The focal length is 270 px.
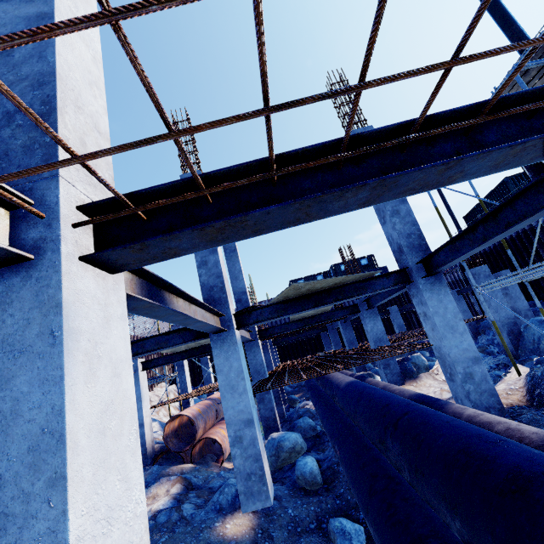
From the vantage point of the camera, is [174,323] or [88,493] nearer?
[88,493]

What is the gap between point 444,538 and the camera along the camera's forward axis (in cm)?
189

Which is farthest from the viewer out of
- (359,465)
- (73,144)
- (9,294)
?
(359,465)

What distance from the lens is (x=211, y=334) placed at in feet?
20.6

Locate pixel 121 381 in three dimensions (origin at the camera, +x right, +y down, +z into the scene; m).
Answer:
(-0.96, 0.70, 1.74)

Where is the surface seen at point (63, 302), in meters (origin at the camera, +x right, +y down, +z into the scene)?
(-1.10, 0.16, 1.44)

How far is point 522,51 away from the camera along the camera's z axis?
7.62 meters

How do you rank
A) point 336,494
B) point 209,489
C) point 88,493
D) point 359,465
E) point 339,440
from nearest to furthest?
point 88,493 → point 359,465 → point 339,440 → point 336,494 → point 209,489

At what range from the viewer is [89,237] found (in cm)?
181

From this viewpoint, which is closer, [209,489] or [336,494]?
[336,494]

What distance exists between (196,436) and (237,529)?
4957mm

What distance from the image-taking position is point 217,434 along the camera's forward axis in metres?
10.8

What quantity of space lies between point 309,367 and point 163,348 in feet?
18.0

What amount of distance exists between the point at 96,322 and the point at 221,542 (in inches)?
237

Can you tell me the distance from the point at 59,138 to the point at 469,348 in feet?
24.1

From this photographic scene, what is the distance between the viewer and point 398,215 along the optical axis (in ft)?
22.5

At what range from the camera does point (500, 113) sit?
66.9 inches

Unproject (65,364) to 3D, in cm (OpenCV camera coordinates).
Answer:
(-102, 46, 135)

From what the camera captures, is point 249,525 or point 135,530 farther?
point 249,525

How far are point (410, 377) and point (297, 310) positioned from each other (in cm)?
725

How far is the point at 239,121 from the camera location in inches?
49.0

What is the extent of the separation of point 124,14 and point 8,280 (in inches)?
57.5

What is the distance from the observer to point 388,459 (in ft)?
8.64
